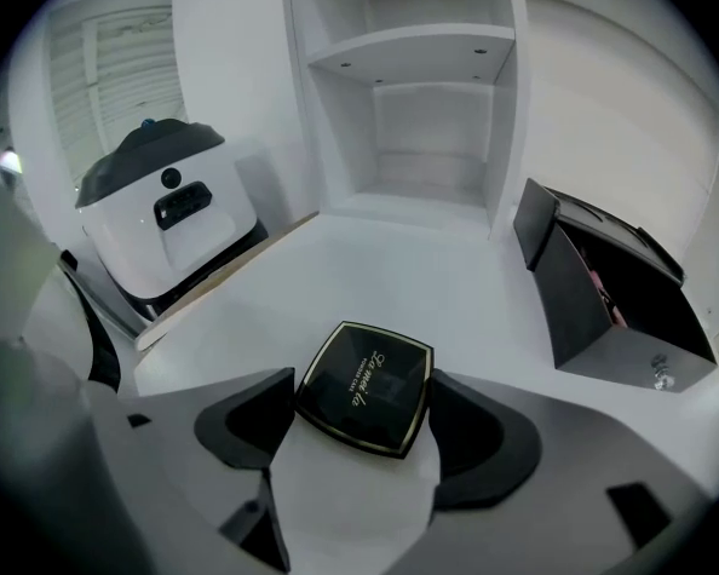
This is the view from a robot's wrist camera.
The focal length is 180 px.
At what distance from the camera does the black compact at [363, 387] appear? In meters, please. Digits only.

0.089

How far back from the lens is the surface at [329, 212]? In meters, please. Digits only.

0.320

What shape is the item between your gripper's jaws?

Square with rounded corners

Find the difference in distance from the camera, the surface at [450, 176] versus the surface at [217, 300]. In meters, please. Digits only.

0.180

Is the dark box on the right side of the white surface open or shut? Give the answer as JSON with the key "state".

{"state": "open"}

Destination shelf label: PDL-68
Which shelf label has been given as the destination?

The destination shelf label is PDL-68.

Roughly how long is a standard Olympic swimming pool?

50 metres

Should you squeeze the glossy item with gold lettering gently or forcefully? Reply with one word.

Gently

